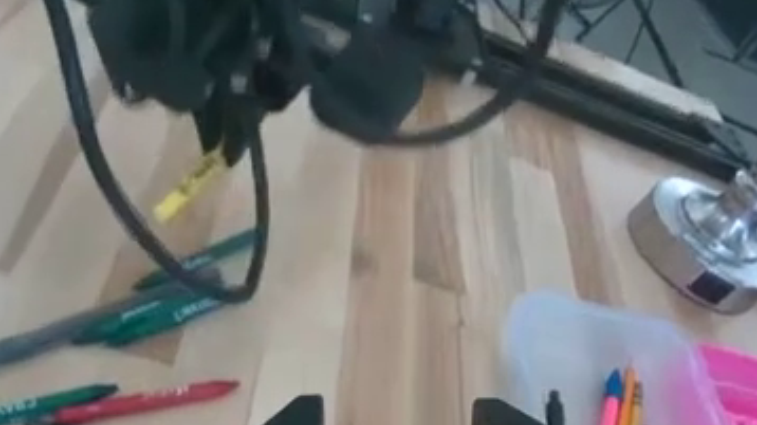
### To reach the orange pencil at 626,381, which way would the red crayon at 204,392 need to slide across the image, right or left?
A) right B) left
A

### Looking at this image, if the gripper moves 20cm forward, will the fingertips stop short of the orange pencil at 626,381?
A) No B) Yes
B

